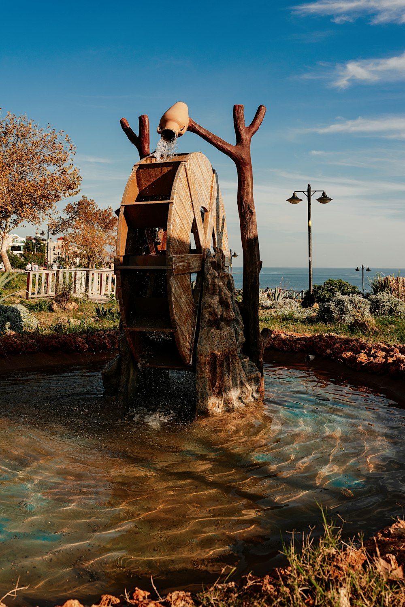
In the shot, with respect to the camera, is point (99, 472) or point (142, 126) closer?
point (99, 472)

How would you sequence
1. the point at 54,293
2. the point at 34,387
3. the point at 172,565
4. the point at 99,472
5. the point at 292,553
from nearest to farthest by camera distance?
the point at 292,553 → the point at 172,565 → the point at 99,472 → the point at 34,387 → the point at 54,293

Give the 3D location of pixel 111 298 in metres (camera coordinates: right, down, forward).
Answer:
(-3.22, -0.18, 16.09)

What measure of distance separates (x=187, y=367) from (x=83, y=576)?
325 centimetres

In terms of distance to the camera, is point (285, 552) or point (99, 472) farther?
point (99, 472)

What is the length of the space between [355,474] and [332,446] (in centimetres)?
68

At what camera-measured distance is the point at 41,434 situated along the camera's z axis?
4746 millimetres

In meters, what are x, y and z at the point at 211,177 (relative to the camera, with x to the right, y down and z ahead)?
(0.14, -1.93, 6.93)

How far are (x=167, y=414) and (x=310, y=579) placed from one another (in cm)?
370

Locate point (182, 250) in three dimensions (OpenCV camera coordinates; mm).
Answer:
(-240, -626, 5348)

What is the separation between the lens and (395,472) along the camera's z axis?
3840 millimetres

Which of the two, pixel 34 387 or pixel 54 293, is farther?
pixel 54 293

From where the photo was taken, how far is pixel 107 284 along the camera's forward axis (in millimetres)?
19953

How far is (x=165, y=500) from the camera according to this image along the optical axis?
11.0 feet

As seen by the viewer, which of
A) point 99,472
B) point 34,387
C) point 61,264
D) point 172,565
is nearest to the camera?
point 172,565

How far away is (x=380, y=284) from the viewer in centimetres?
1523

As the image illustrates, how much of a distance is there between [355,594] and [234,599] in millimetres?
520

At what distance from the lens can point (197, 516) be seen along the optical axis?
3105 millimetres

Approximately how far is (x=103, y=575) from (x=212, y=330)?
338 centimetres

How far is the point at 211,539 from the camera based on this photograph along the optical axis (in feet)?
9.19

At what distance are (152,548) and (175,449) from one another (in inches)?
68.4

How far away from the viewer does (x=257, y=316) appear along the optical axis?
641cm

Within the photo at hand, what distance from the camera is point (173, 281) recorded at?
502cm
